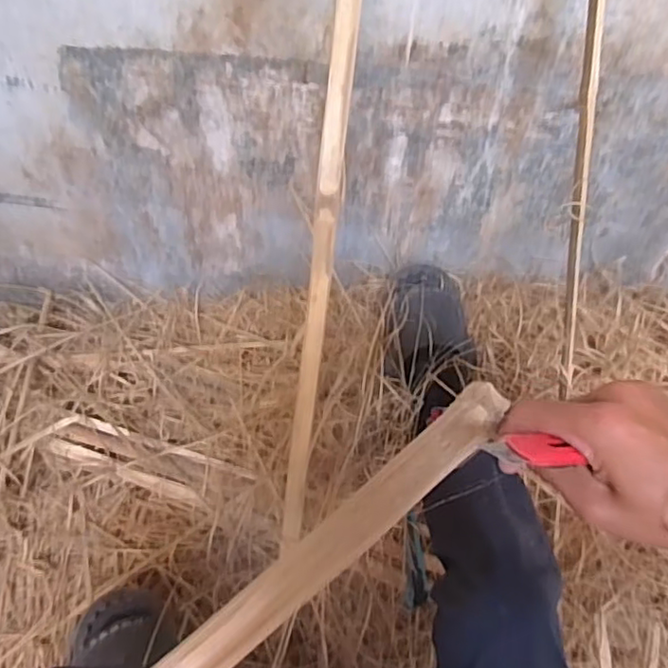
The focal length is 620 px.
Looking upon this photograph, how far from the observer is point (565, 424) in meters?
0.34

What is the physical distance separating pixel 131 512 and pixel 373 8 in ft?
2.52

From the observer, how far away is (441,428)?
1.201ft

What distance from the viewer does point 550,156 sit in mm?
810

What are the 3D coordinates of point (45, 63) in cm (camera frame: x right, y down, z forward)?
(-36.1, -33.0, 79.4)

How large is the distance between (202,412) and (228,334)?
0.503 feet

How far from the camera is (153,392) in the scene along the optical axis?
1033 millimetres

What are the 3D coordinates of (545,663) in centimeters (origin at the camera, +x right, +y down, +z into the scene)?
(15.8, 25.0, 44.6)

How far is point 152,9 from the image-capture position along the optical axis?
0.72 m

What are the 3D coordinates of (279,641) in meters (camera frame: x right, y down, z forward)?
(-0.075, 0.421, 0.800)

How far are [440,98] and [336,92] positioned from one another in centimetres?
18.2

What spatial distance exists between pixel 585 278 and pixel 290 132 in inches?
18.98

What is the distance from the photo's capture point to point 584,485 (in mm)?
335

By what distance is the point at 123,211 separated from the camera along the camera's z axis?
986 millimetres

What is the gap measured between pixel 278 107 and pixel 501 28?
0.909 ft

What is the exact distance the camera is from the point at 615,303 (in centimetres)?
92.8

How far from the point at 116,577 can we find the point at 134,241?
538 mm

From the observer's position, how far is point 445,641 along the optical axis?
18.75 inches
